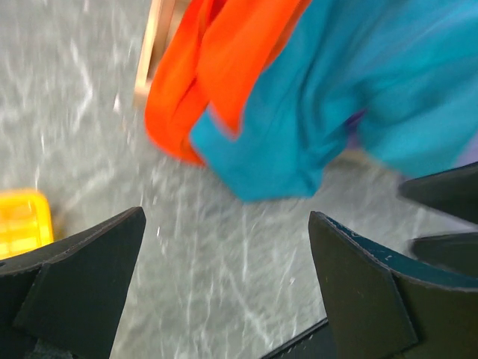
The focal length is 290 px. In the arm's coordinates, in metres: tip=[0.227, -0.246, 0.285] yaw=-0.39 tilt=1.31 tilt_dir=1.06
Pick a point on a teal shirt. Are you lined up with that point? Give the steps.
Teal shirt: pixel (336, 97)
Spot straight below the gripper: (146, 268)
Offset right in the image ≈ 0.185 m
Offset up in the image ≈ 0.207 m
Image right, in the arm's axes = (cos(yaw), sin(yaw)) = (cos(-0.39), sin(-0.39)) = (0.925, -0.380)
Image up, in the arm's axes = (-sin(yaw), cos(yaw)) = (0.380, 0.925)
Move = offset right * image right + offset up * image up = 0.185 * (0.925, -0.380) + 0.207 * (0.380, 0.925) = (0.250, 0.121) m
Target = tip + move = (0.227, -0.246) + (0.250, 0.121) = (0.477, -0.125) m
Length of the move = sqrt(0.250^2 + 0.121^2) = 0.278 m
Lined up (within 0.02 m)? 0.278 >= 0.02, so no
